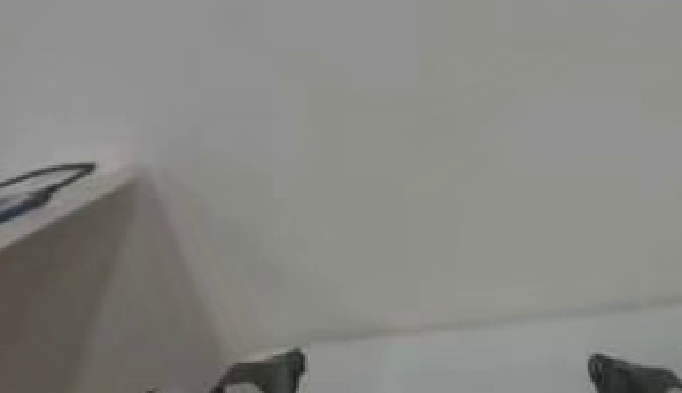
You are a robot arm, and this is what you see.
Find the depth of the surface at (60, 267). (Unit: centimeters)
That's 80.2 cm.
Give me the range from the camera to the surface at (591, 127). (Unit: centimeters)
About 66.1 cm.
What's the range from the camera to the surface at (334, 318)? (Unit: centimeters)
75.4 cm, roughly.
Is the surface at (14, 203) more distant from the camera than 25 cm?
yes
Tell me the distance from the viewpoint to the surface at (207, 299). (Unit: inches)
30.7 in.
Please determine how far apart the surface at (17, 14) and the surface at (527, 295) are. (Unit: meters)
0.552 m or so.
